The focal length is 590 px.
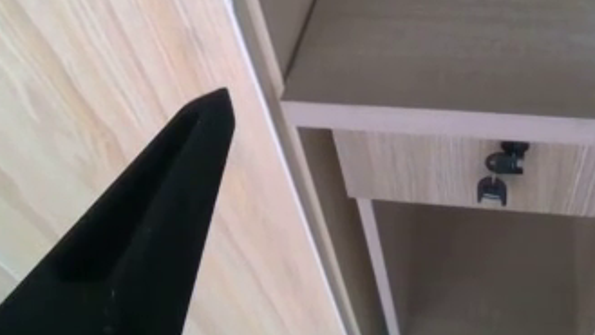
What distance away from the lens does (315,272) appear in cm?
64.8

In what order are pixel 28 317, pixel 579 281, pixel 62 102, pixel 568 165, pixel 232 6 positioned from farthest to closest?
pixel 579 281
pixel 62 102
pixel 568 165
pixel 232 6
pixel 28 317

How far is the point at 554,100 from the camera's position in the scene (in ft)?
1.277

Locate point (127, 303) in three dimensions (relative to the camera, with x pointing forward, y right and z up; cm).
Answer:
(8.9, -2.3, -1.9)

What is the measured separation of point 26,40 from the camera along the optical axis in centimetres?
44.4

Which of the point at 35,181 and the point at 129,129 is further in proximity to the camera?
the point at 35,181

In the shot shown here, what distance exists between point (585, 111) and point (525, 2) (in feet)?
0.386

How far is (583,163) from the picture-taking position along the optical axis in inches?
16.78

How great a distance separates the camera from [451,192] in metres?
0.496

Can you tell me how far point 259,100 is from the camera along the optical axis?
43.9 centimetres

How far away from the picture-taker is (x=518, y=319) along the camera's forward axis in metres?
0.847

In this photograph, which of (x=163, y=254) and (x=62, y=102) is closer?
(x=163, y=254)

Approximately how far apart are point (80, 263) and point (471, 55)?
385 millimetres

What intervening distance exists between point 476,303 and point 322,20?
0.568 m

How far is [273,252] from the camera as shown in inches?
24.70

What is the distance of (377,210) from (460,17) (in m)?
0.221

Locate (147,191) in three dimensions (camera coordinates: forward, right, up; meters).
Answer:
(0.104, -0.025, -0.004)

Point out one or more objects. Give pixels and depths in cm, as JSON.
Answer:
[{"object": "key", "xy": [500, 167], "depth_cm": 43.8}]
